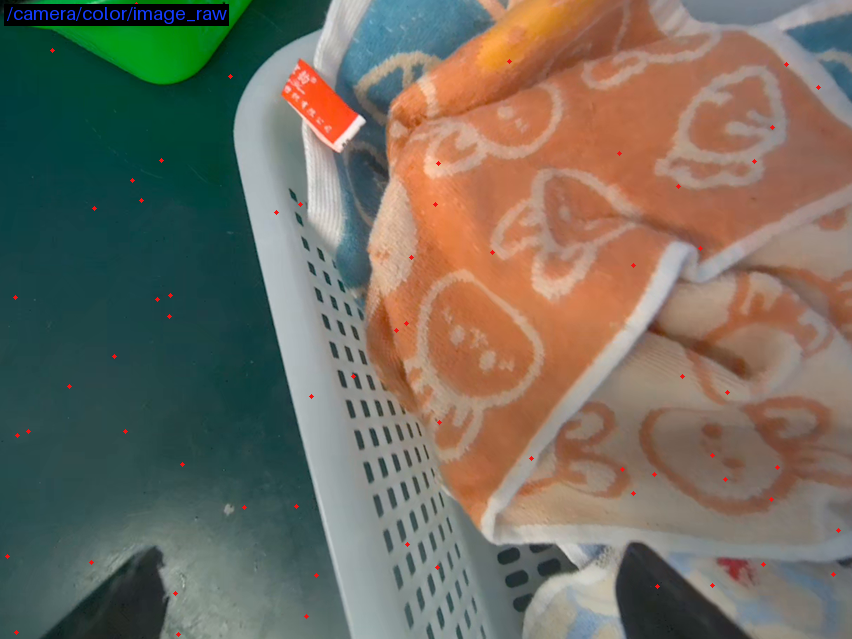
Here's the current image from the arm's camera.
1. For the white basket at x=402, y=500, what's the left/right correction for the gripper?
right by 0.010 m
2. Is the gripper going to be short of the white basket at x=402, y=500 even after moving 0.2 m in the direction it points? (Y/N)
N
